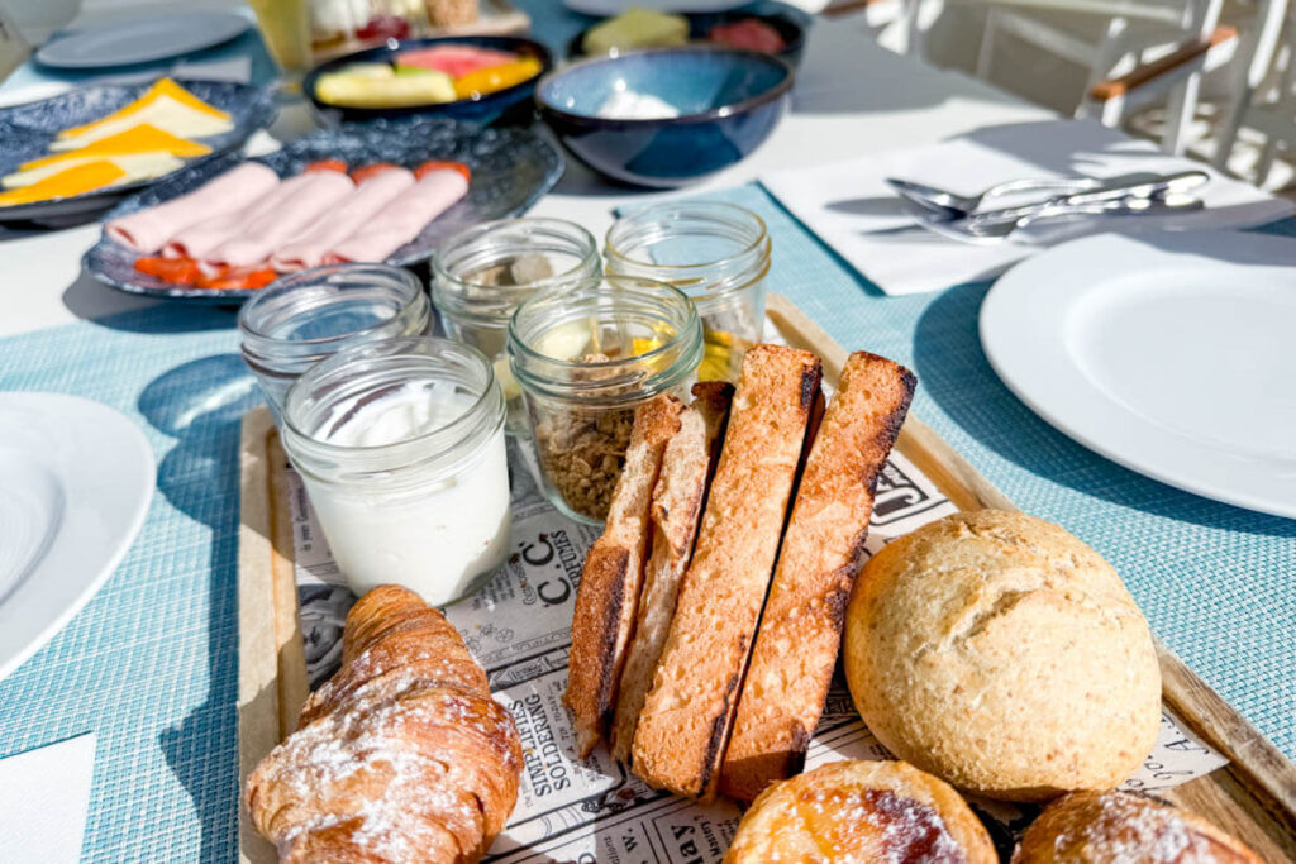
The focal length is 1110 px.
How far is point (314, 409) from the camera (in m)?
0.374
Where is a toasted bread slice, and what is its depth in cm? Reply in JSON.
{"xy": [729, 574], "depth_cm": 31.7}
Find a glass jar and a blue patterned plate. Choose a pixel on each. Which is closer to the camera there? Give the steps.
Glass jar: at (405, 464), depth: about 34.5 cm
Blue patterned plate: at (358, 146), depth: about 64.6 cm
Depths: 34.5 < 64.6
Answer: glass jar
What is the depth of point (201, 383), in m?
0.494
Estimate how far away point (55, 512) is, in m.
0.393
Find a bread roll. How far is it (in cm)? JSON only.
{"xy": [1003, 658], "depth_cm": 29.2}
